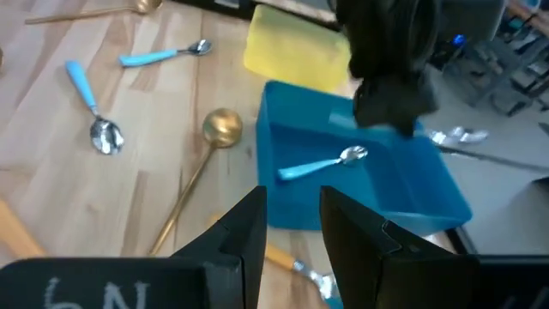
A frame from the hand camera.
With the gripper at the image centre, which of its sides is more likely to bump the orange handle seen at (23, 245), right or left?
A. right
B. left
B
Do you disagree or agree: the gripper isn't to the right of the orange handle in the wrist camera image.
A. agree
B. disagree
B
